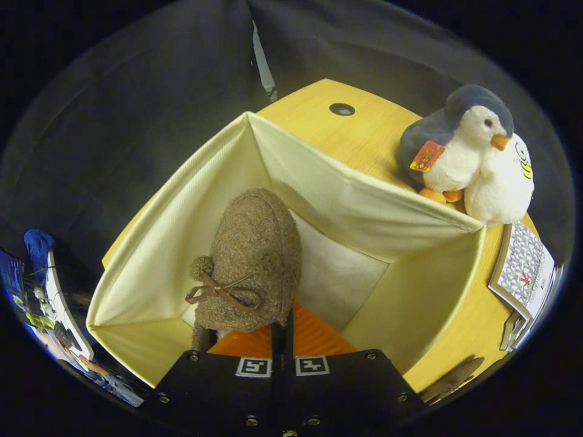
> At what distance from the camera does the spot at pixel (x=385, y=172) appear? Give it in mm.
308
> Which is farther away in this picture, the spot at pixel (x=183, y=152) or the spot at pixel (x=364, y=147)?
spot at pixel (x=183, y=152)
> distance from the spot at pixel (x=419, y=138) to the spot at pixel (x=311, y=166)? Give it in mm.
166
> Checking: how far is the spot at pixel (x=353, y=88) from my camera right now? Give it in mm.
425
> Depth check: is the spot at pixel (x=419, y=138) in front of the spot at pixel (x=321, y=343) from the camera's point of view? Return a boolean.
false
